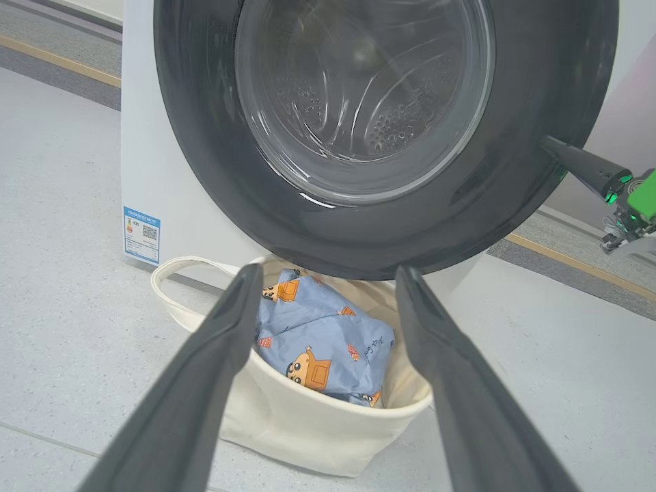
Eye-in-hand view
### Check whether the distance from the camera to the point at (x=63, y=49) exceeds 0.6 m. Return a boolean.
true

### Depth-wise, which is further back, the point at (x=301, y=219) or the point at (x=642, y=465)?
the point at (x=642, y=465)

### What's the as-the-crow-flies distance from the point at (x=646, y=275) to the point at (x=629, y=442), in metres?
0.84 m

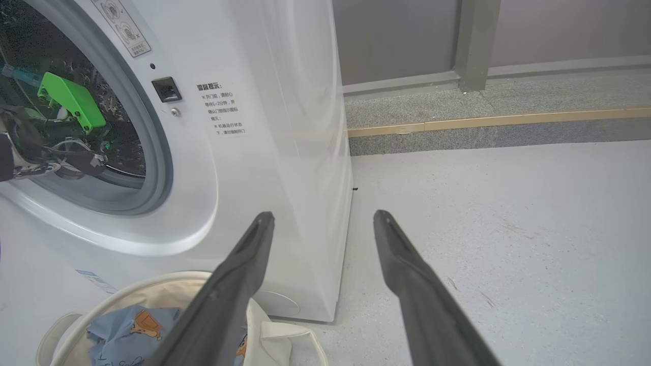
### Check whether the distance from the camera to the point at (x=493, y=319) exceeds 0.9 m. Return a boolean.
false

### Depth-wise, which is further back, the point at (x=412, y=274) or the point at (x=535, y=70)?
the point at (x=535, y=70)

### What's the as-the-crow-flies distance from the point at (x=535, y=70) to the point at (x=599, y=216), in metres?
0.62 m

